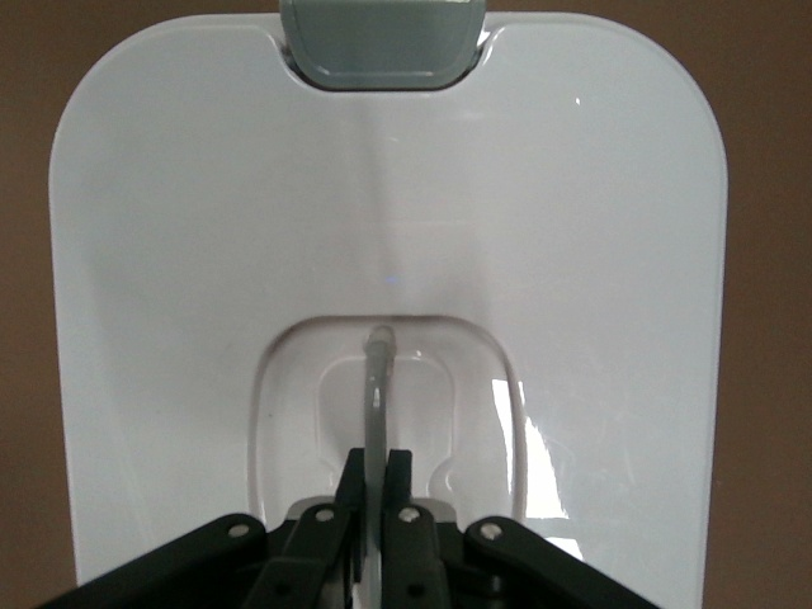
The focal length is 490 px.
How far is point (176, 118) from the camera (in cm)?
15.5
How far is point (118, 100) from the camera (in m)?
0.15
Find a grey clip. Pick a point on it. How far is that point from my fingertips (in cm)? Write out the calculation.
Where the fingertips would meet: pixel (379, 495), depth: about 16.4 cm
Grey clip: pixel (350, 45), depth: about 14.5 cm
Ahead = object depth - fingertip depth = 14.5 - 16.4 = -1.9 cm
Right of the fingertips: about -0.7 cm
Down from the fingertips: about -14.1 cm
Total distance = sqrt(ahead^2 + right^2 + down^2) = sqrt((-1.9)^2 + (-0.7)^2 + (-14.1)^2) = 14.2 cm
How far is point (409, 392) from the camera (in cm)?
16.6
